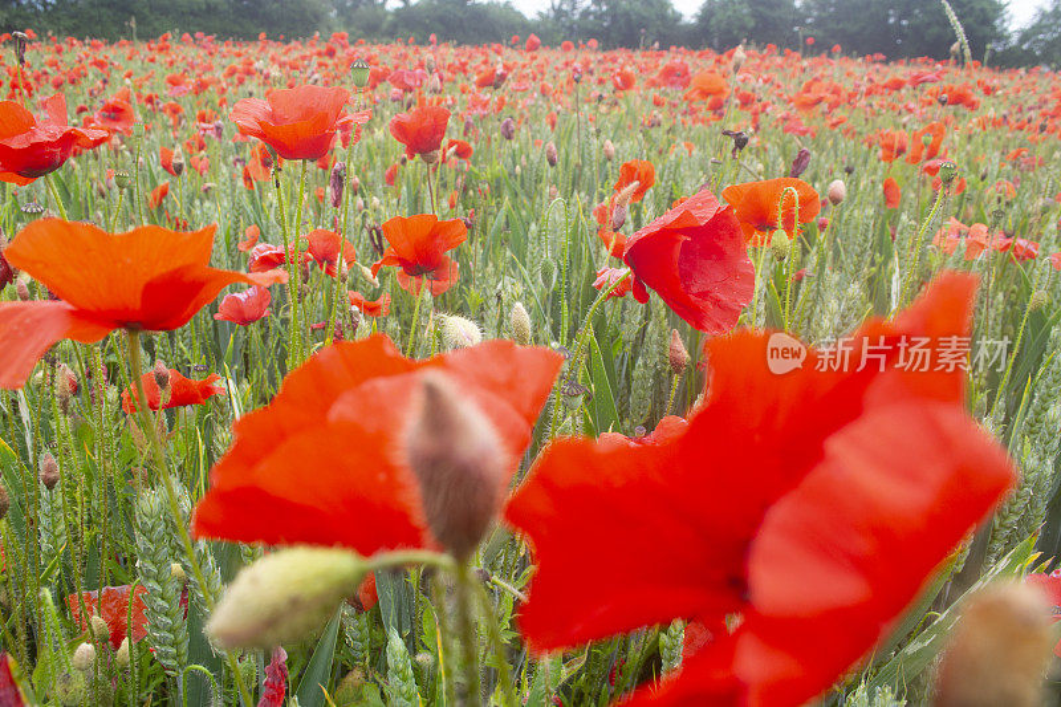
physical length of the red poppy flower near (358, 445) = 2.7 inches
